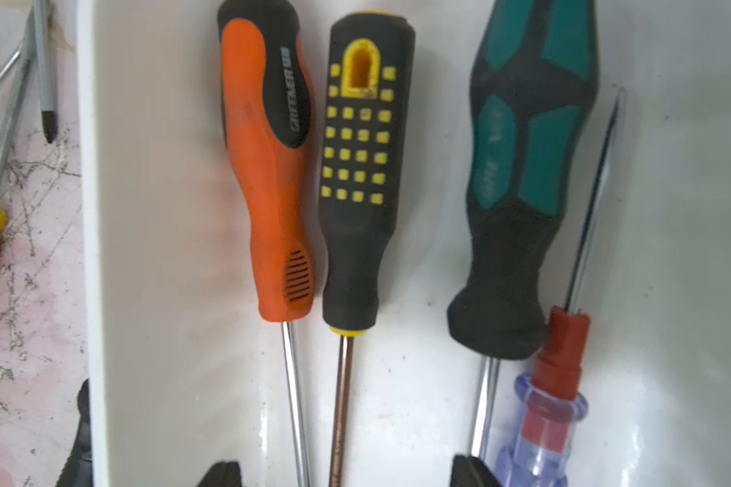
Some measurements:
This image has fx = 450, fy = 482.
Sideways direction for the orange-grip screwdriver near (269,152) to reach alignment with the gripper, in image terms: right.
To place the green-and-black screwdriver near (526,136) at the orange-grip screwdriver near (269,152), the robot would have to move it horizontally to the left in the image.
